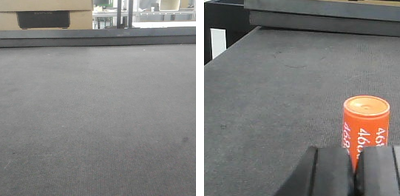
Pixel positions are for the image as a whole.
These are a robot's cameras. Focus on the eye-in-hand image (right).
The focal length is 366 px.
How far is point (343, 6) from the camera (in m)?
0.883
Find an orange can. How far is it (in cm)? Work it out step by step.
Location: (367, 128)
Endpoints: (342, 131), (388, 132)
Size in the image = √((388 − 342)² + (132 − 131)²) = 46 px
Real size ≈ 4.4 cm
Depth = focal length × real size / size in the image = 366 × 4.4 / 46 = 35.0 cm
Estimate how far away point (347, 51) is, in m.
0.781
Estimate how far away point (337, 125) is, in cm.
47.6
